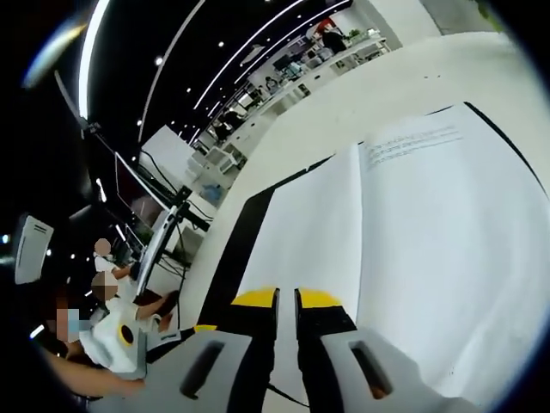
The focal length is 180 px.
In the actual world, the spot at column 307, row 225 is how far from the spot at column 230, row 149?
Around 3148 mm, point to point.
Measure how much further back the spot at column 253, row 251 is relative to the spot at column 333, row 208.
It's 78 mm farther away.
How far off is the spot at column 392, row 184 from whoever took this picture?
Roughly 150 mm.
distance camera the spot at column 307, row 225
That's 216 mm.
